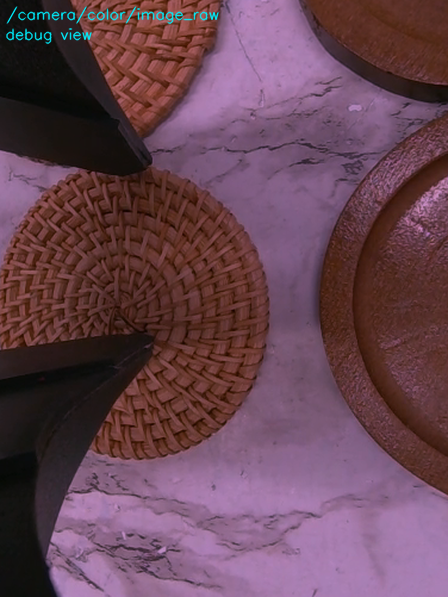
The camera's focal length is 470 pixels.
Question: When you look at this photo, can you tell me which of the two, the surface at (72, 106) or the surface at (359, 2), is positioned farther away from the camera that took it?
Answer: The surface at (359, 2)

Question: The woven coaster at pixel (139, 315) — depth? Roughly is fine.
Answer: 0.15m

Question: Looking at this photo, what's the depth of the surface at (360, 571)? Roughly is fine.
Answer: 0.14m

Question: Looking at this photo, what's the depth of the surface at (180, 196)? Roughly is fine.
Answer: 0.15m

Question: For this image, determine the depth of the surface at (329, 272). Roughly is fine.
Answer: 0.13m

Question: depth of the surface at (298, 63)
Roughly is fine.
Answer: 0.14m

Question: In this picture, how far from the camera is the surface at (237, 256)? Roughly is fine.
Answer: 0.14m

